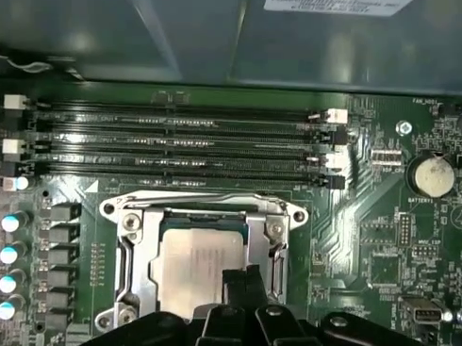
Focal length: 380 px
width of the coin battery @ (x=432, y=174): 22 mm
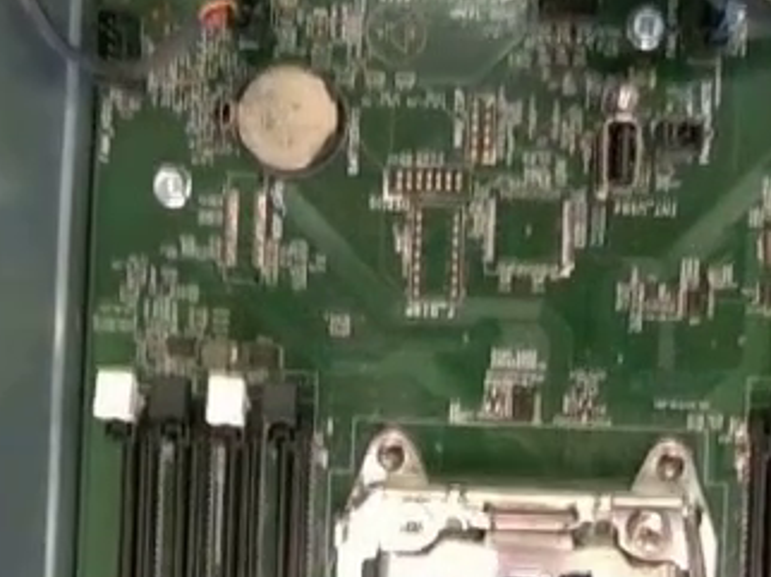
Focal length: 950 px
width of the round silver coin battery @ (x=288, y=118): 21 mm
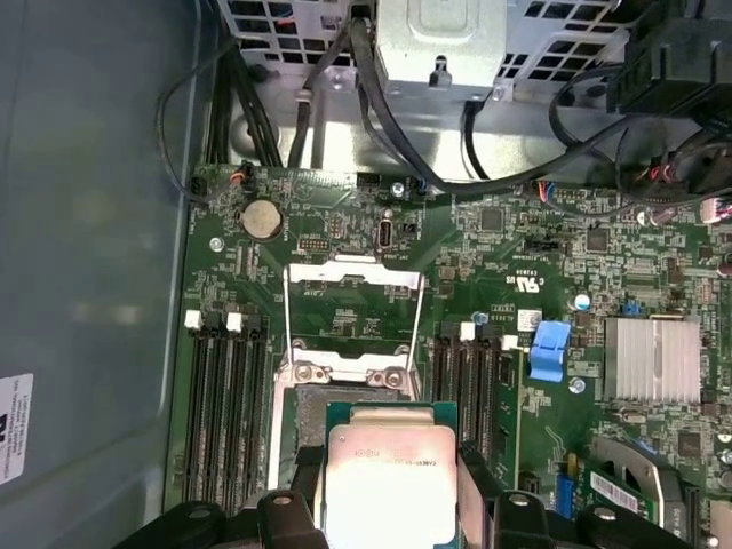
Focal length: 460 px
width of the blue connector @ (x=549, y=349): 18 mm
